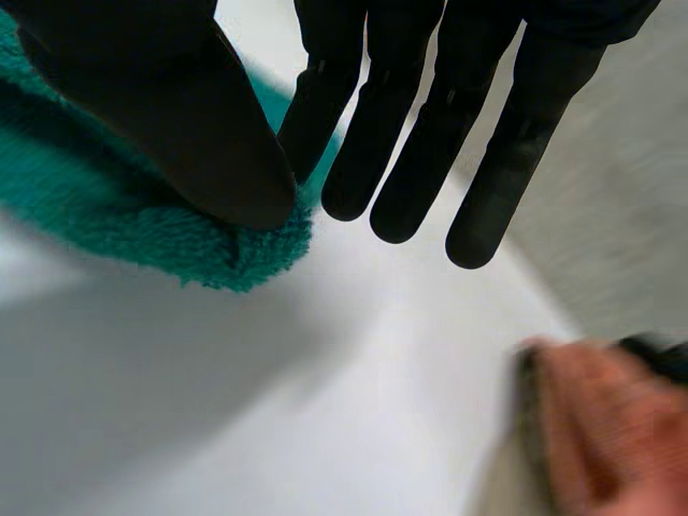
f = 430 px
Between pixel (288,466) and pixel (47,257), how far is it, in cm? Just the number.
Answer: 11
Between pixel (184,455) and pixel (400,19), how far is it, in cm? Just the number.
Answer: 15
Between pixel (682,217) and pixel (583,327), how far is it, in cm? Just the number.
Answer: 18
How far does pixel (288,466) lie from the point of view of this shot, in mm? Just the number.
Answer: 159
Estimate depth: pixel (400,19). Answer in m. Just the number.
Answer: 0.11
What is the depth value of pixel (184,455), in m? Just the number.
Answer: 0.14
